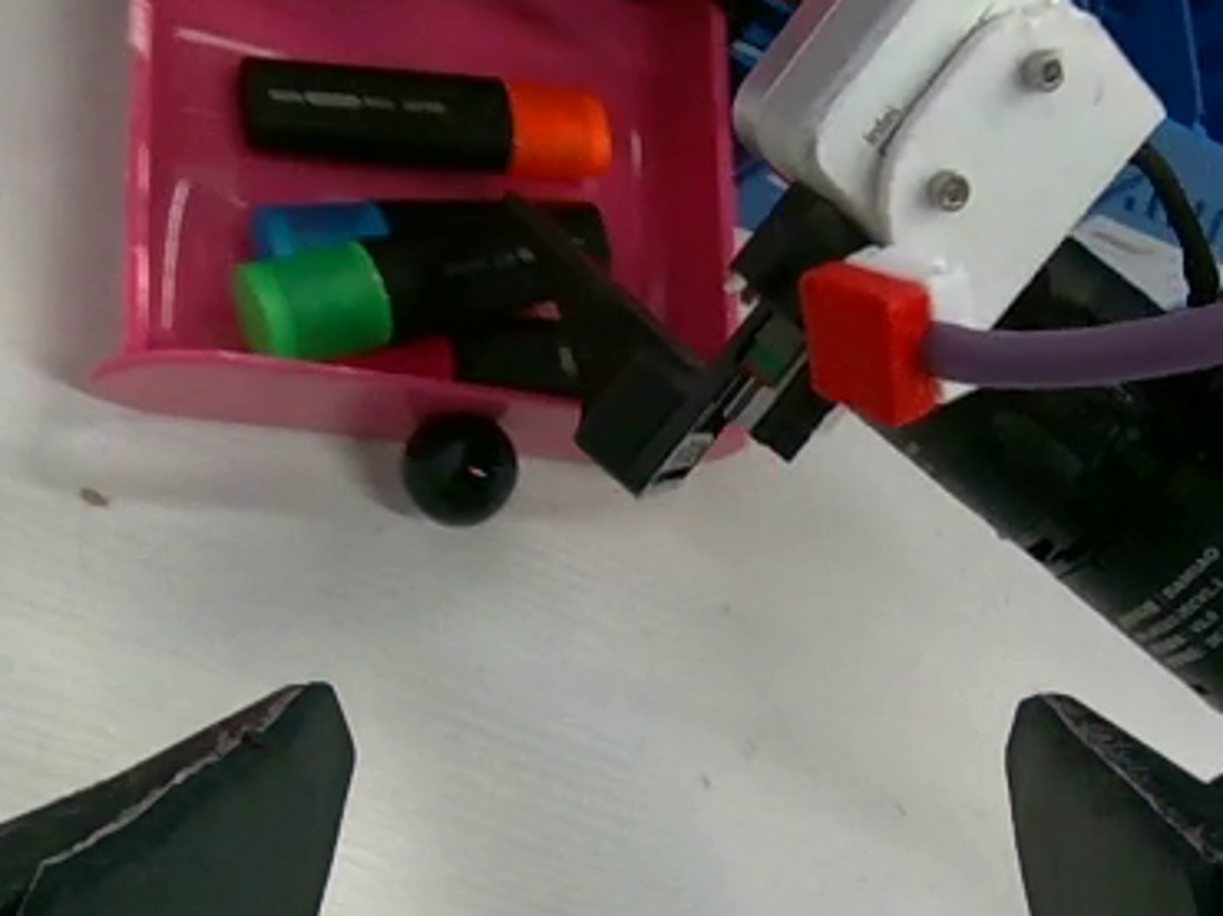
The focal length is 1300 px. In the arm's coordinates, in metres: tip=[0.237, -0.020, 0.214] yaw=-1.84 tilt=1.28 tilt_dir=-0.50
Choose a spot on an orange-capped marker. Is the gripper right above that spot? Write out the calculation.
Orange-capped marker: at (414, 117)
Going straight down, the gripper lands at: (176, 856)
Gap right in the picture ≈ 0.027 m
Gap up in the picture ≈ 0.195 m
Picture right, in the arm's axes = (cos(yaw), sin(yaw)) = (cos(-1.84), sin(-1.84)) = (-0.266, -0.964)
Picture up, in the arm's axes = (-sin(yaw), cos(yaw)) = (0.964, -0.266)
Move = gap right × picture right + gap up × picture up = 0.027 × (-0.266, -0.964) + 0.195 × (0.964, -0.266) = (0.181, -0.078) m
Goal = tip + move = (0.237, -0.020) + (0.181, -0.078) = (0.418, -0.098) m
Length of the move = √(0.181² + (-0.078)²) = 0.197 m
Lined up (within 0.02 m)? 0.197 ≥ 0.02, so no
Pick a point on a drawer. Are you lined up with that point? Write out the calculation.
Drawer: at (282, 375)
Going straight down, the gripper lands at: (176, 856)
Gap right in the picture ≈ -0.003 m
Gap up in the picture ≈ 0.107 m
Picture right, in the arm's axes = (cos(yaw), sin(yaw)) = (cos(-1.84), sin(-1.84)) = (-0.266, -0.964)
Picture up, in the arm's axes = (-sin(yaw), cos(yaw)) = (0.964, -0.266)
Move = gap right × picture right + gap up × picture up = -0.003 × (-0.266, -0.964) + 0.107 × (0.964, -0.266) = (0.104, -0.026) m
Goal = tip + move = (0.237, -0.020) + (0.104, -0.026) = (0.341, -0.046) m
Length of the move = √(0.104² + (-0.026)²) = 0.107 m
Lined up (within 0.02 m)? 0.107 ≥ 0.02, so no
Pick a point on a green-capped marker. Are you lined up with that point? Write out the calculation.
Green-capped marker: at (315, 295)
Going straight down, the gripper lands at: (176, 856)
Gap right in the picture ≈ 0.002 m
Gap up in the picture ≈ 0.127 m
Picture right, in the arm's axes = (cos(yaw), sin(yaw)) = (cos(-1.84), sin(-1.84)) = (-0.266, -0.964)
Picture up, in the arm's axes = (-sin(yaw), cos(yaw)) = (0.964, -0.266)
Move = gap right × picture right + gap up × picture up = 0.002 × (-0.266, -0.964) + 0.127 × (0.964, -0.266) = (0.122, -0.036) m
Goal = tip + move = (0.237, -0.020) + (0.122, -0.036) = (0.359, -0.056) m
Length of the move = √(0.122² + (-0.036)²) = 0.127 m
Lined up (within 0.02 m)? 0.127 ≥ 0.02, so no
